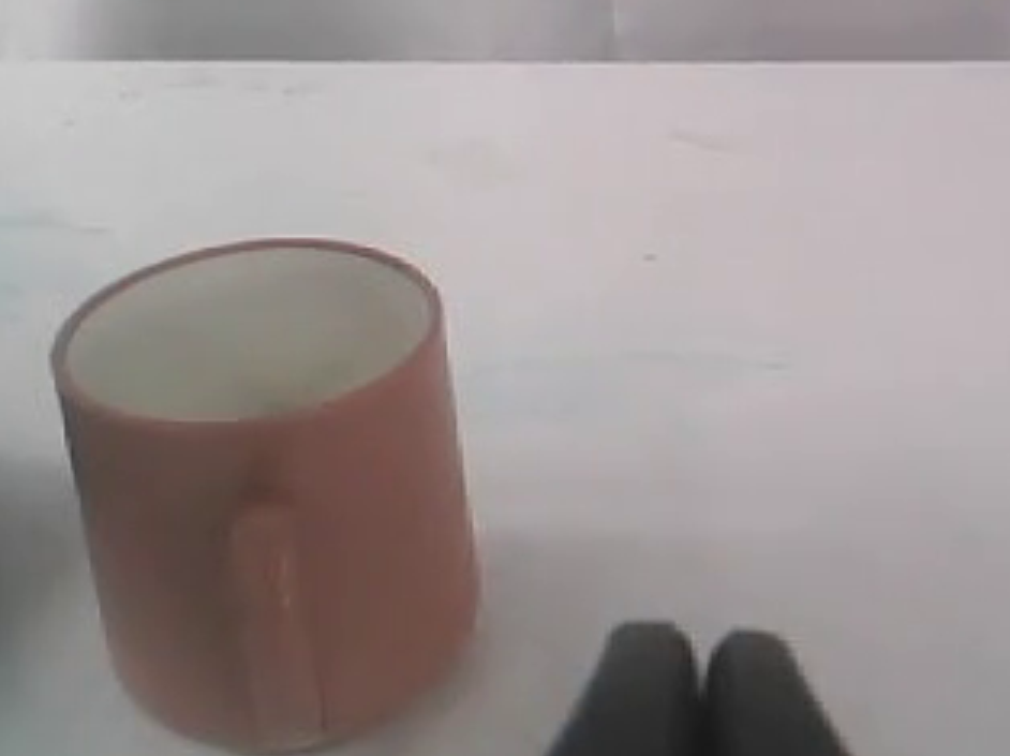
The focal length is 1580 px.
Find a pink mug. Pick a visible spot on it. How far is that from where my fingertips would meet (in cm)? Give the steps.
Where the fingertips would meet: at (689, 749), depth ≈ 12.0 cm
Pink mug: at (303, 551), depth ≈ 32.0 cm
Ahead = object depth - fingertip depth = 32.0 - 12.0 = 20.0 cm
Right of the fingertips ≈ -7.9 cm
Down from the fingertips ≈ 1.3 cm
Straight-line distance = √(ahead² + right² + down²) = √(20.0² + (-7.9)² + 1.3²) = 21.5 cm
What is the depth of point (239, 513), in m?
0.317
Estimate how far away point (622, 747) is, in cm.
9.6
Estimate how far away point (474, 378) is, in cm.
49.6
